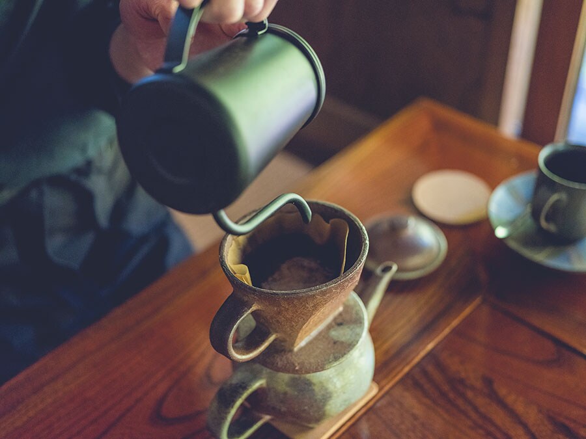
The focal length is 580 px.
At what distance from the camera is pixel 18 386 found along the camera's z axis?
67cm

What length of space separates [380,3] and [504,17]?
38cm

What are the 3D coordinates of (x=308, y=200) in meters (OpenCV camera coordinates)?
(0.01, -0.02, 0.56)

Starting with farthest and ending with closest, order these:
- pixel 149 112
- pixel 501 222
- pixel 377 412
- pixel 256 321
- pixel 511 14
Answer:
pixel 511 14, pixel 501 222, pixel 377 412, pixel 256 321, pixel 149 112

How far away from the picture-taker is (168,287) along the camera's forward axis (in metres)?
0.77

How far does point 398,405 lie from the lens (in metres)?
0.63

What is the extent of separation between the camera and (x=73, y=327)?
95 cm

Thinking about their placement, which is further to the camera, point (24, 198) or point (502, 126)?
point (502, 126)

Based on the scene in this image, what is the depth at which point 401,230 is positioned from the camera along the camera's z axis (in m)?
0.79

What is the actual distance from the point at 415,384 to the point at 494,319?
14cm

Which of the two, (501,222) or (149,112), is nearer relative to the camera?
(149,112)

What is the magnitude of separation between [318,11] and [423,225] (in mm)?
1160

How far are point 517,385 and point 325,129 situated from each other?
1.44m

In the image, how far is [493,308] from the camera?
0.73 m

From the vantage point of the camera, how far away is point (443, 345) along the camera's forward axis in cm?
70

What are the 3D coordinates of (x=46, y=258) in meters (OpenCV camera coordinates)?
(-0.38, 0.06, 0.90)

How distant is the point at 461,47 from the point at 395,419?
3.68 feet

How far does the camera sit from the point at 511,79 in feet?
4.66

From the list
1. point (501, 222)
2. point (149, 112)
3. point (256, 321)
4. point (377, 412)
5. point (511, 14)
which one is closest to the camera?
point (149, 112)

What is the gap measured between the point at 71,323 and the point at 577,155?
80 cm

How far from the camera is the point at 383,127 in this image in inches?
41.3

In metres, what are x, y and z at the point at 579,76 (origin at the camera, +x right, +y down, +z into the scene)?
(0.65, -0.32, 1.32)

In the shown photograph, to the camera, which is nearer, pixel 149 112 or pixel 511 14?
pixel 149 112
